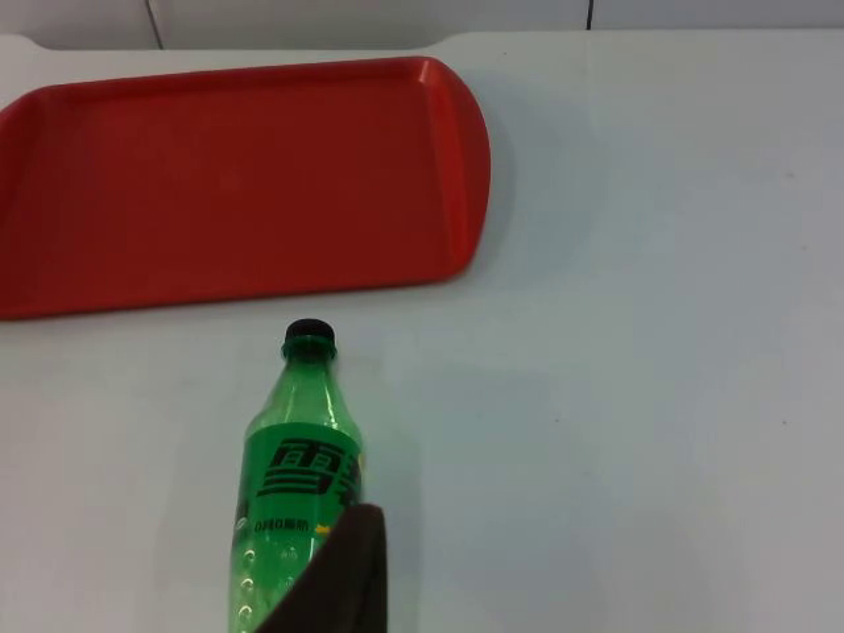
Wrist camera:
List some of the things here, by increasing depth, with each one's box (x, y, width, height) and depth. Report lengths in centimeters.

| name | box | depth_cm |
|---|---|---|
| green plastic bottle | [228, 319, 135, 314] | 37.7 |
| red tray | [0, 58, 489, 261] | 60.1 |

